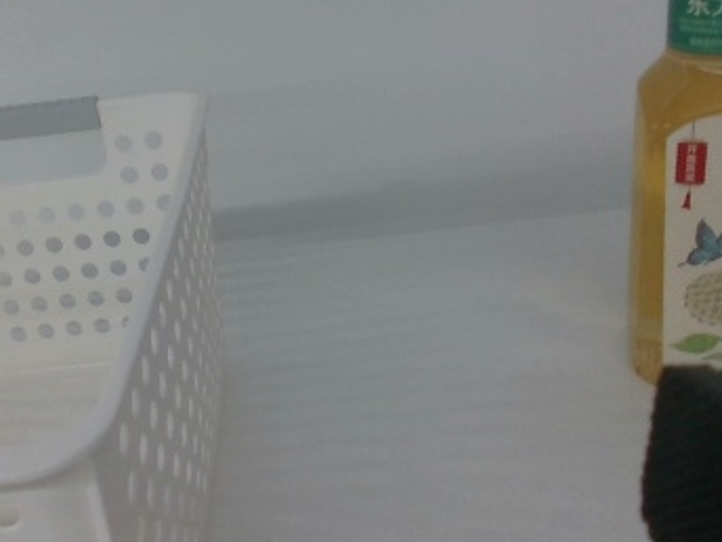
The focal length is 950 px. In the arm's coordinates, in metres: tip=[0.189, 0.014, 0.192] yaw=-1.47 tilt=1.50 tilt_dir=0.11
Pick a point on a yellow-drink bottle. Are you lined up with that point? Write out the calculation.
Yellow-drink bottle: pixel (718, 160)
Where the gripper would land if it went straight down: below the image
Gap right in the image ≈ 0.173 m
Gap up in the image ≈ 0.239 m
Image right, in the arm's axes = (cos(yaw), sin(yaw)) = (cos(-1.47), sin(-1.47)) = (0.101, -0.995)
Image up, in the arm's axes = (-sin(yaw), cos(yaw)) = (0.995, 0.101)
Move = gap right · image right + gap up · image up = 0.173 · (0.101, -0.995) + 0.239 · (0.995, 0.101) = (0.255, -0.148) m
Target = tip + move = (0.189, 0.014) + (0.255, -0.148) = (0.444, -0.134) m
Distance to move = √(0.255² + (-0.148)²) = 0.295 m
Lined up (within 0.02 m)? 0.295 ≥ 0.02, so no
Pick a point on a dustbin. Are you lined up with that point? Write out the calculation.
Dustbin: pixel (89, 265)
Where the gripper would land if it went straight down: below the image
Gap right in the image ≈ -0.094 m
Gap up in the image ≈ 0.332 m
Image right, in the arm's axes = (cos(yaw), sin(yaw)) = (cos(-1.47), sin(-1.47)) = (0.101, -0.995)
Image up, in the arm's axes = (-sin(yaw), cos(yaw)) = (0.995, 0.101)
Move = gap right · image right + gap up · image up = -0.094 · (0.101, -0.995) + 0.332 · (0.995, 0.101) = (0.321, 0.127) m
Target = tip + move = (0.189, 0.014) + (0.321, 0.127) = (0.510, 0.141) m
Distance to move = √(0.321² + 0.127²) = 0.345 m
Lined up (within 0.02 m)? 0.345 ≥ 0.02, so no
